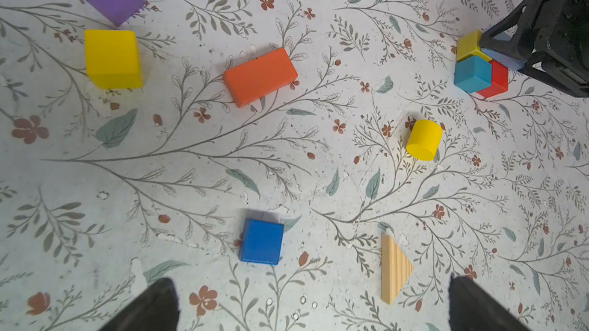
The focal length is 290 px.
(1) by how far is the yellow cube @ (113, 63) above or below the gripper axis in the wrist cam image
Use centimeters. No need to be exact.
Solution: Up 4 centimetres
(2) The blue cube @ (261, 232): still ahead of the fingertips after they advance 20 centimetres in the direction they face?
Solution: No
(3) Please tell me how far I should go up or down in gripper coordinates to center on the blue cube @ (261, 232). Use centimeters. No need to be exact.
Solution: Down 8 centimetres
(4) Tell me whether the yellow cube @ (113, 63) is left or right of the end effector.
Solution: Left
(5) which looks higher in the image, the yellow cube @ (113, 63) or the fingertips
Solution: The yellow cube @ (113, 63)
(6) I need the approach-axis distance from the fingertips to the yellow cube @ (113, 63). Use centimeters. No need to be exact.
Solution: 13 centimetres
